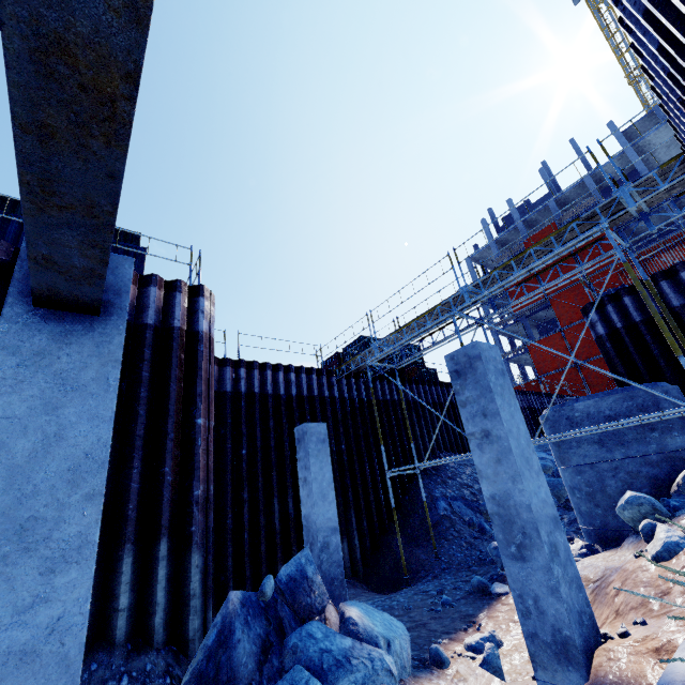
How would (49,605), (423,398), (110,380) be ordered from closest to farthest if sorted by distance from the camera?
(49,605), (110,380), (423,398)

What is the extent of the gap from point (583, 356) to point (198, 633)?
39.6 m

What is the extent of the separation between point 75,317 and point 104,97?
152 centimetres

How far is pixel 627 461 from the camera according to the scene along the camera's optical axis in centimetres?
813

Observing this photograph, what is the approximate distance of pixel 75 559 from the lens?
5.65 ft

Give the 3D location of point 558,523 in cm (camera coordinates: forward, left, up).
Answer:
(438, -276, -232)

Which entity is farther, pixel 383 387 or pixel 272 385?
pixel 383 387

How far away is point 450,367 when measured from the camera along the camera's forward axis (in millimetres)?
5402

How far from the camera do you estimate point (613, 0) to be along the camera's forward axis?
3.99 meters

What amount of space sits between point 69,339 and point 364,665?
14.4ft

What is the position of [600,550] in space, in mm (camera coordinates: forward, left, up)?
(7969, -6014, -4844)

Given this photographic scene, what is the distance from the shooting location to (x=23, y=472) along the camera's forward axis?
5.71 ft

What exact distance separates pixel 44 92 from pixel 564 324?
4307cm

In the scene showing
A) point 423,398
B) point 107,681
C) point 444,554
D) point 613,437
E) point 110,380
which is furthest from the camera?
point 423,398

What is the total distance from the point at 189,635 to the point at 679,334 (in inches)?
424

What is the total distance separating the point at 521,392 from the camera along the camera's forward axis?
24.2m

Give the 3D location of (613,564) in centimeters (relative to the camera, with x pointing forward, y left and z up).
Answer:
(596, -472, -387)

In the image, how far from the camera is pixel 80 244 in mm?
1670

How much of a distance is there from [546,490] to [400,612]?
5576 millimetres

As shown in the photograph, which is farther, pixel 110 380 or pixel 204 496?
pixel 204 496

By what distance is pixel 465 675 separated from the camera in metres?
4.22

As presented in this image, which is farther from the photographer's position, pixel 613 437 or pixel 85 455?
pixel 613 437

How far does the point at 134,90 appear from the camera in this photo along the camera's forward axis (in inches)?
43.9
